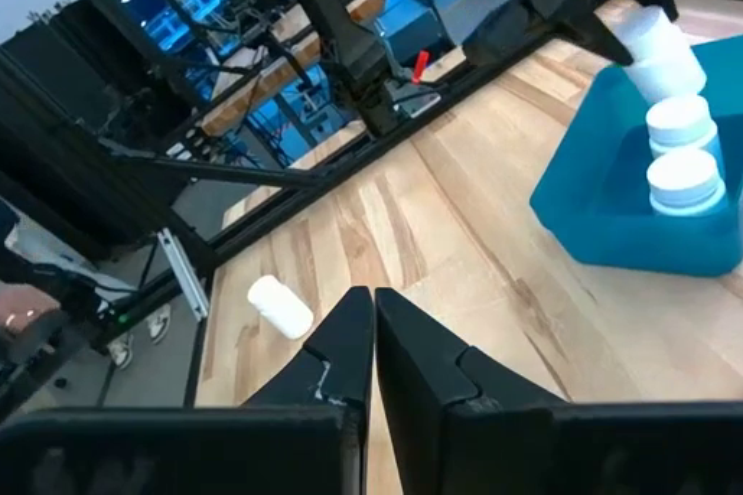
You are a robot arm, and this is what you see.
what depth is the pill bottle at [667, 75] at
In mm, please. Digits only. 335
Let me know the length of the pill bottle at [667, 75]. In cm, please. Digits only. 7.0
